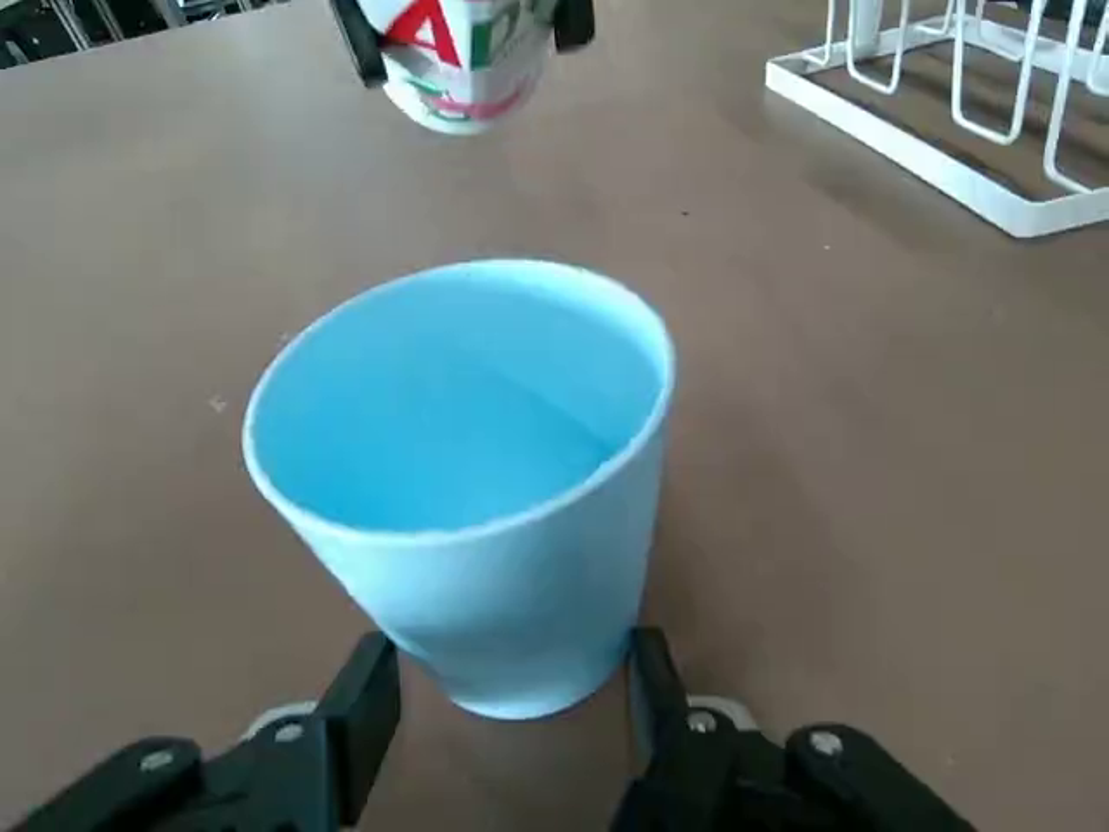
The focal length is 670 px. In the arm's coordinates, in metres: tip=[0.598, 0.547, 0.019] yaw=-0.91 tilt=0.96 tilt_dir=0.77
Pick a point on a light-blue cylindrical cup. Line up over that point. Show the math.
Light-blue cylindrical cup: at (456, 434)
Going straight down, the gripper lands at: (529, 678)
Gap right in the picture: about -0.007 m
Gap up in the picture: about 0.031 m
Picture right, in the arm's axes = (cos(yaw), sin(yaw)) = (cos(-0.91), sin(-0.91)) = (0.614, -0.790)
Picture up, in the arm's axes = (-sin(yaw), cos(yaw)) = (0.790, 0.614)
Move = gap right * picture right + gap up * picture up = -0.007 * (0.614, -0.790) + 0.031 * (0.790, 0.614) = (0.020, 0.025) m
Target = tip + move = (0.598, 0.547) + (0.020, 0.025) = (0.618, 0.572) m
Length of the move = sqrt(0.020^2 + 0.025^2) = 0.032 m
Lined up before moving (within 0.02 m)? 0.032 >= 0.02, so no
